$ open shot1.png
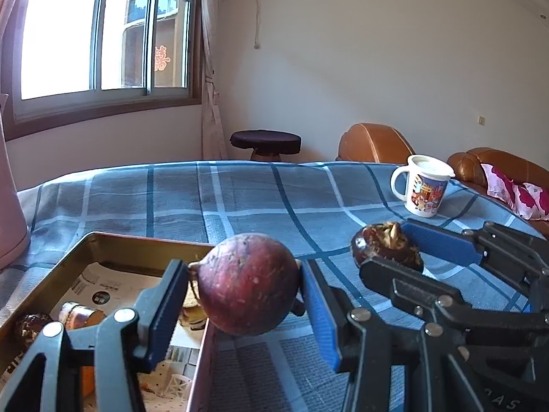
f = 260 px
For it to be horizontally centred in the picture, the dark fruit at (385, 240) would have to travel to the left.
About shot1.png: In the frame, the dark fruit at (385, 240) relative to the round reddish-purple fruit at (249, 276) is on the right.
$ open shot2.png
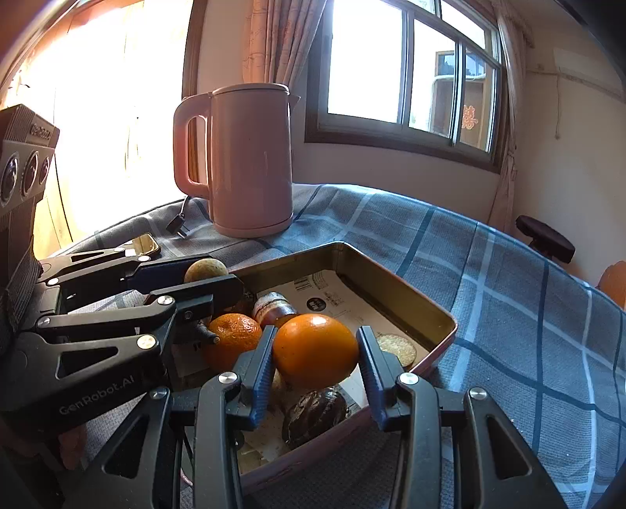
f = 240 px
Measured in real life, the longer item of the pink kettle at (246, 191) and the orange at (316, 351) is the pink kettle.
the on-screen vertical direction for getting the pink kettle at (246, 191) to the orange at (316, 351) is down
